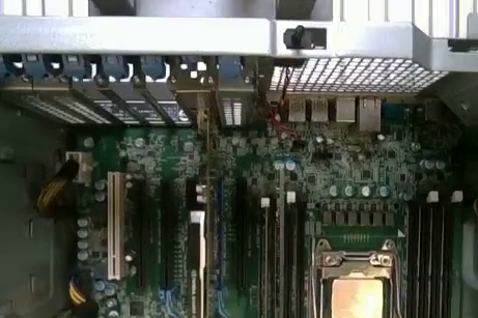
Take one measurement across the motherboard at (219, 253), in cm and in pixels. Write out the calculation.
Physical size ≈ 31.8 cm
Opposite edges: (76, 258), (459, 247)
Size in pixels = √((459 − 76)² + (258 − 247)²) = 383 px
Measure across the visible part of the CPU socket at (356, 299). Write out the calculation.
Physical size ≈ 7.1 cm
Opposite edges: (313, 299), (397, 299)
Size in pixels = 397 − 313 = 84 px
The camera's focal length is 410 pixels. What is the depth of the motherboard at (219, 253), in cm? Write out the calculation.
Distance = focal length × physical size / size in pixels = 410 × 31.8 / 383 = 34.0 cm
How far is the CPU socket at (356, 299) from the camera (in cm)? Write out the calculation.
Distance = focal length × physical size / size in pixels = 410 × 7.1 / 84 = 34.7 cm
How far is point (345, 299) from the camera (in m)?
0.34
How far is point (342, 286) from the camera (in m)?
0.34
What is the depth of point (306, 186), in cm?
33.9
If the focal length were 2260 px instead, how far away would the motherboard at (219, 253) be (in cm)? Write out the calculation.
Distance = focal length × physical size / size in pixels = 2260 × 31.8 / 383 = 187.6 cm
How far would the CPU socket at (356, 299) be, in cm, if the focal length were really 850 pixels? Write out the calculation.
Distance = focal length × physical size / size in pixels = 850 × 7.1 / 84 = 71.8 cm
